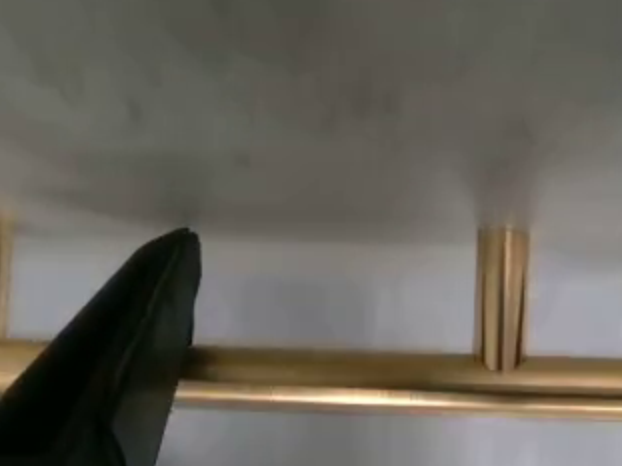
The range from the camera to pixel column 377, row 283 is 51.0 centimeters.
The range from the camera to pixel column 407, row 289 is 50.6 centimeters.
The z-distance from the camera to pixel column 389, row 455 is 49.2 centimeters.
